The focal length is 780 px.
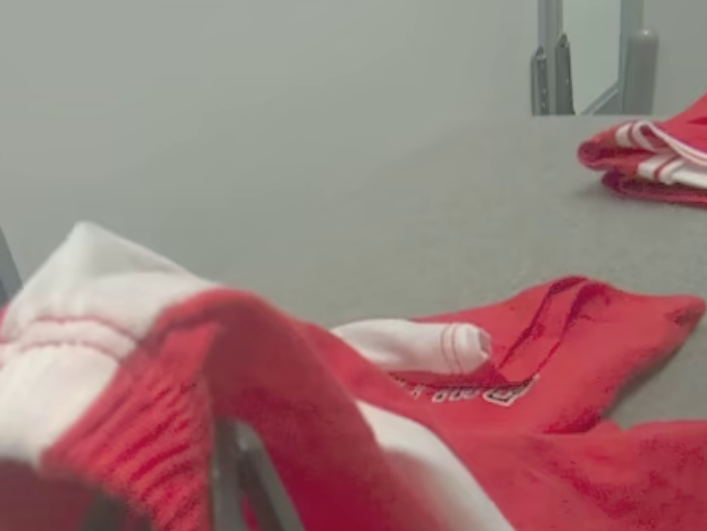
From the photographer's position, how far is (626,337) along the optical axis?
33.1 centimetres

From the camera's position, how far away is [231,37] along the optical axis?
0.825m

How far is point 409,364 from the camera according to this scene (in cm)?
32.7

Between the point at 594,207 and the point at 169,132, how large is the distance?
1.479ft

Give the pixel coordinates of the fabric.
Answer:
(178, 527)

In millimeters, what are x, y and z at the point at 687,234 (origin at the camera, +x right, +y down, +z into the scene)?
(162, -14, 433)

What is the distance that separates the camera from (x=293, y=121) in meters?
0.920

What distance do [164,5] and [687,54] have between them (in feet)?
2.431

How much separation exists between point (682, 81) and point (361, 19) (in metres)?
0.476

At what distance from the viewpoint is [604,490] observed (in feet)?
0.782

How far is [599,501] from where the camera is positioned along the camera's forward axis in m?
0.238

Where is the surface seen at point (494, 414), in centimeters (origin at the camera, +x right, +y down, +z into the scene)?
(5.0, 5.5, 30.1)

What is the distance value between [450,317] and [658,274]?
104mm

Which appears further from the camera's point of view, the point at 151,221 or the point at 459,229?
the point at 151,221

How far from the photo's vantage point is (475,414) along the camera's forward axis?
0.989ft

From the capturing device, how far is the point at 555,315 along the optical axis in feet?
1.145
